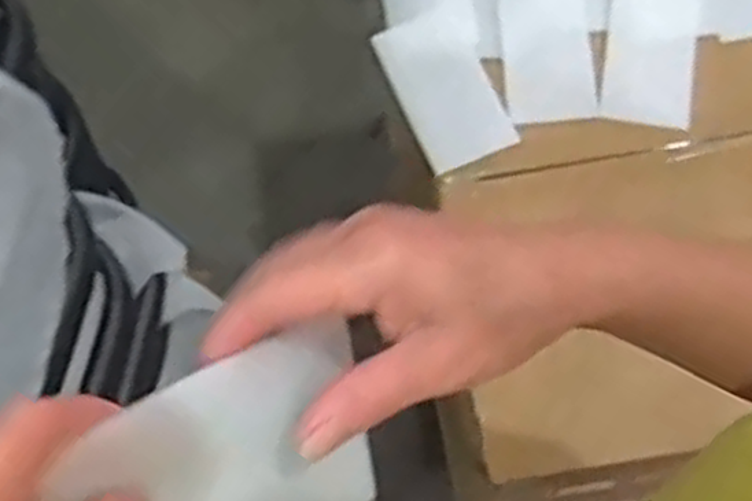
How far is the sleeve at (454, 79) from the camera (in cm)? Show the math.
Endpoints: (415, 18), (478, 161)
Physical size ~ 14.0 cm
Apparent size = sqrt((478 - 415)**2 + (161 - 18)**2) = 156 px
Focal length ~ 1010 px
Distance = focal length * physical size / apparent size = 1010 * 14.0 / 156 = 90.6 cm
